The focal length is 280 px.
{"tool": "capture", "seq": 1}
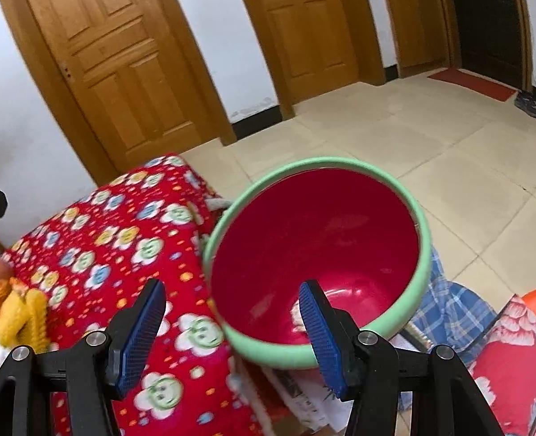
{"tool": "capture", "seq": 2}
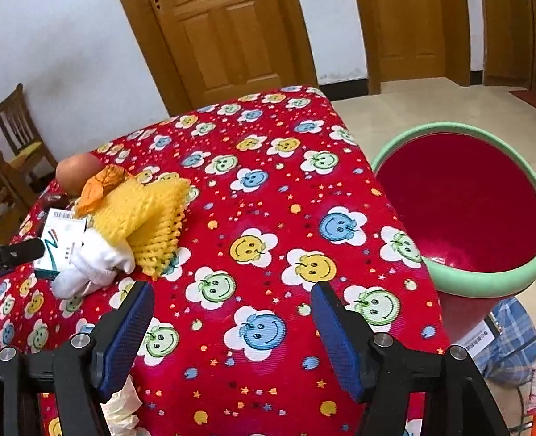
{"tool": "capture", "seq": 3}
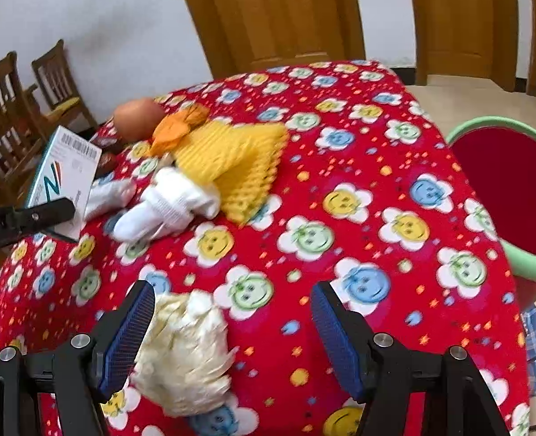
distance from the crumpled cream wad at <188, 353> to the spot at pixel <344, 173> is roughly 0.2 m
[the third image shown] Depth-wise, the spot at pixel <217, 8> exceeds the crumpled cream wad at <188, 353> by 1.3 m.
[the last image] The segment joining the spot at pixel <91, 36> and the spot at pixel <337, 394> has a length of 2.1 m.
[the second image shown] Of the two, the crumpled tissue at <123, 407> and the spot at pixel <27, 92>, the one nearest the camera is the crumpled tissue at <123, 407>.
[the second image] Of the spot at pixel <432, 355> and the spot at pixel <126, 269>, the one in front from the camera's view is the spot at pixel <432, 355>.
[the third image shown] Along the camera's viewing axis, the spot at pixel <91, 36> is 1.3 m out.
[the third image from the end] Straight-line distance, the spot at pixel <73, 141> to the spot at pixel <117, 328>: 1.8 m.
